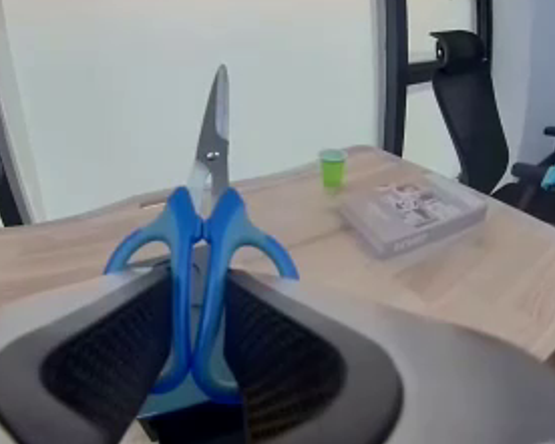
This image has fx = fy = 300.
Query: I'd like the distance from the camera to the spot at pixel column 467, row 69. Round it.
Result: approx. 1.12 m
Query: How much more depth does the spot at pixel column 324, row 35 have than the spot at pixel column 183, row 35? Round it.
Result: approx. 0.27 m
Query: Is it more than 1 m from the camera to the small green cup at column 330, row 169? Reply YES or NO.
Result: NO
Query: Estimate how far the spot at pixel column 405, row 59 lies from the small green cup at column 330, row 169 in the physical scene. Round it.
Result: approx. 0.92 m
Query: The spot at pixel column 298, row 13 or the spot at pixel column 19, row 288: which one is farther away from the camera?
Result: the spot at pixel column 298, row 13
